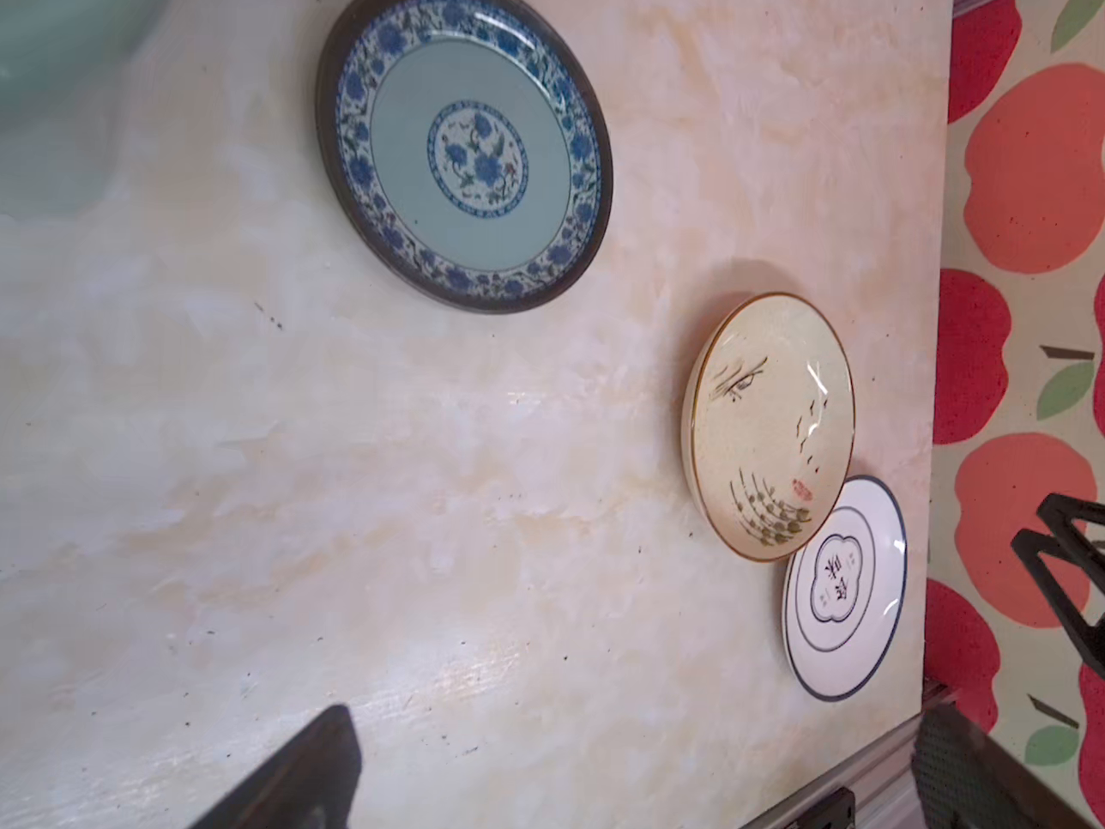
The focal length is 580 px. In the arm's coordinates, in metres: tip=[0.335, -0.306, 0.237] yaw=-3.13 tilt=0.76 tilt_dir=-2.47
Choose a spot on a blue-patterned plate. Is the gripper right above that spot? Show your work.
Blue-patterned plate: at (460, 124)
Where the gripper would land: (346, 509)
Offset right in the picture ≈ 0.053 m
Offset up in the picture ≈ 0.177 m
Picture right, in the arm's axes = (cos(yaw), sin(yaw)) = (cos(-3.13), sin(-3.13)) = (-1.000, -0.012)
Picture up, in the arm's axes = (-sin(yaw), cos(yaw)) = (0.012, -1.000)
Move = offset right × picture right + offset up × picture up = 0.053 × (-1.000, -0.012) + 0.177 × (0.012, -1.000) = (-0.051, -0.178) m
New position = tip + move = (0.335, -0.306) + (-0.051, -0.178) = (0.284, -0.484) m
Length of the move = √((-0.051)² + (-0.178)²) = 0.185 m
Lined up (within 0.02 m)? 0.185 ≥ 0.02, so no
